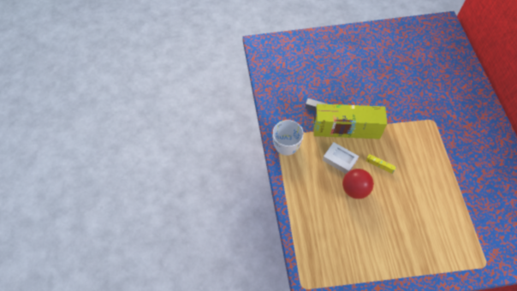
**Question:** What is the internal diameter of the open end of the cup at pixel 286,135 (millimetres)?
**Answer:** 74

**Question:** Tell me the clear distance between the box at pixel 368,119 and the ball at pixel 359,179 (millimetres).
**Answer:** 114

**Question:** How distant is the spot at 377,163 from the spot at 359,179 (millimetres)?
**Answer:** 114

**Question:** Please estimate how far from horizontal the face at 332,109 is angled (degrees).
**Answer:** 0

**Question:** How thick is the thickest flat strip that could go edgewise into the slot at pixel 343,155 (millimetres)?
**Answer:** 25

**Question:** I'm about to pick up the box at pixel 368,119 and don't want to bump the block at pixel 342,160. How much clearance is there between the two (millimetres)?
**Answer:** 27

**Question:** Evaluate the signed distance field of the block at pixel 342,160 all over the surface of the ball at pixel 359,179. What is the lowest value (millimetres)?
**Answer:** 10

